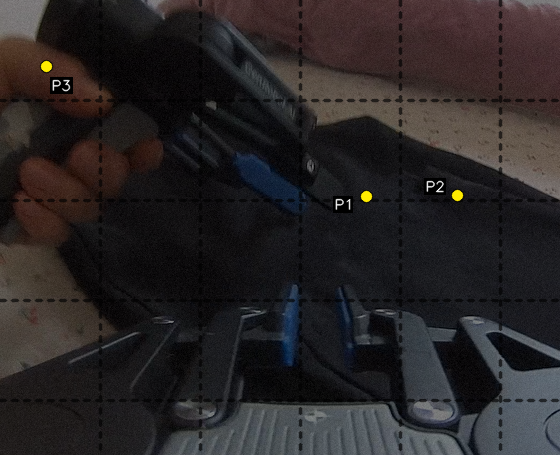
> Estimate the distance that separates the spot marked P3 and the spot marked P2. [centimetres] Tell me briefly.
They're about 28.5 cm apart.
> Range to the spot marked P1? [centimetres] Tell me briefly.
Looks like 30.1 cm.
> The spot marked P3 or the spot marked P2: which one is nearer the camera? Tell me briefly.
That's the spot marked P3.
